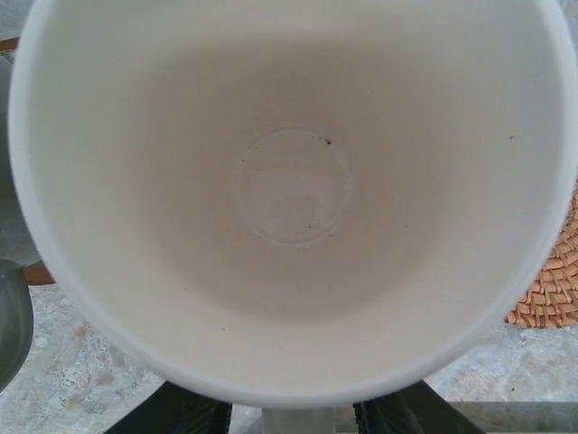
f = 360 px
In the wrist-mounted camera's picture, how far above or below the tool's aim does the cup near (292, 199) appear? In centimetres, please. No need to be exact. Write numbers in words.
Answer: one centimetre up
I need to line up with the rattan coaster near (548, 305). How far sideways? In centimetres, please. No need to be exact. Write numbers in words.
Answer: eleven centimetres right
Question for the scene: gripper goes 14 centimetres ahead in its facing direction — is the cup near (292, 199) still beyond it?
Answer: no
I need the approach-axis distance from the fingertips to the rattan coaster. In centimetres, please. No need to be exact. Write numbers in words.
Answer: five centimetres
